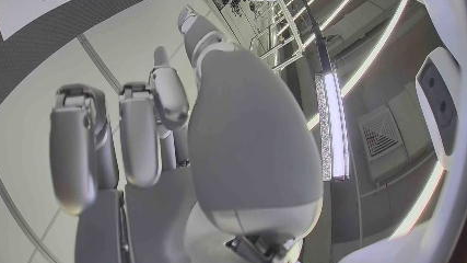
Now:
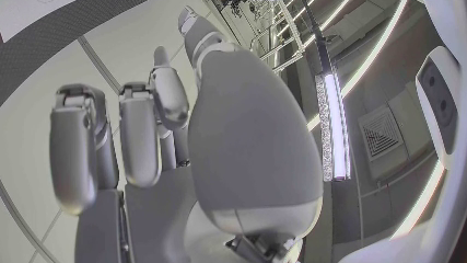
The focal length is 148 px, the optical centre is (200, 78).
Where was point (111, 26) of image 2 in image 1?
[110, 25]
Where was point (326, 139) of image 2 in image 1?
[325, 139]
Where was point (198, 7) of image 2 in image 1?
[198, 6]
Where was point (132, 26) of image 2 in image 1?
[132, 25]
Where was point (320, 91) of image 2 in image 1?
[320, 91]
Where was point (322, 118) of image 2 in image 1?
[321, 118]
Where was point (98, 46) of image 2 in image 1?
[98, 44]
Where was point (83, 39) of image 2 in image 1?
[83, 38]
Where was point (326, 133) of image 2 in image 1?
[325, 132]
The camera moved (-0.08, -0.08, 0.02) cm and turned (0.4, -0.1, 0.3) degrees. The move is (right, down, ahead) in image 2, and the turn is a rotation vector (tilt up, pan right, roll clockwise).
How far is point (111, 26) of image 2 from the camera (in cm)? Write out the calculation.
Same point in image 1: (110, 25)
Lens distortion: too large to triangulate
Depth by eye ≈ 99.0 cm
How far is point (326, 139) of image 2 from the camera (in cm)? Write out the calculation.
Same point in image 1: (325, 139)
Lens distortion: too large to triangulate
Depth by eye ≈ 44.3 cm
